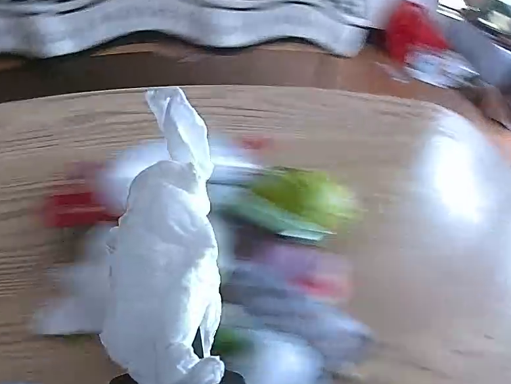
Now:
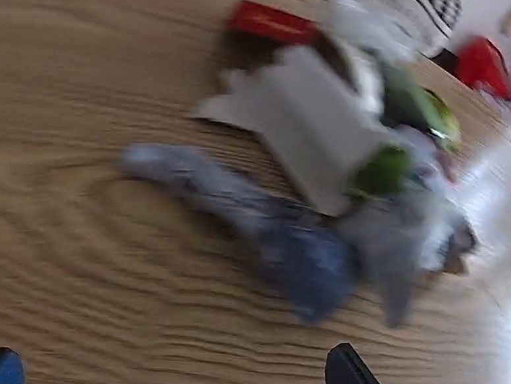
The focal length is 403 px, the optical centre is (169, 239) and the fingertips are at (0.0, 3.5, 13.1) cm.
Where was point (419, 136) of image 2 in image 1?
[281, 252]
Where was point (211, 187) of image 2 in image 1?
out of view
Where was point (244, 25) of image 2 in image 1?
[54, 220]
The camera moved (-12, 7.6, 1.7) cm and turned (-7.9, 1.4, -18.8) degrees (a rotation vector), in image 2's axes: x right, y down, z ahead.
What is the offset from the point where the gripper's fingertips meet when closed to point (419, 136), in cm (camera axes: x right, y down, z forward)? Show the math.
Same point in image 1: (281, 252)
Lens distortion: too large to triangulate
Depth by eye ≈ 26.8 cm
Right of the camera ≈ 19.8 cm
Down from the camera ≈ -8.1 cm
From the fingertips = (right, down, depth) - fingertips = (19.8, -8.1, 26.8) - (0.0, 3.5, 13.1) = (19.8, -11.6, 13.7) cm
Between the fingers? no
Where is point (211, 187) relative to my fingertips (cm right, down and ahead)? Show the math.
Same point in image 1: out of view, so can't triangulate
Depth by eye ≈ 20.5 cm
Right of the camera = (x - centre x) × depth / focal length = (211 - 169) × 20.5 / 403 = 2.1 cm
Down from the camera = (y - centre y) × depth / focal length = (187 - 239) × 20.5 / 403 = -2.6 cm
From the fingertips = (right, down, depth) - fingertips = (2.1, -2.6, 20.5) - (0.0, 3.5, 13.1) = (2.1, -6.1, 7.4) cm
Between the fingers? no
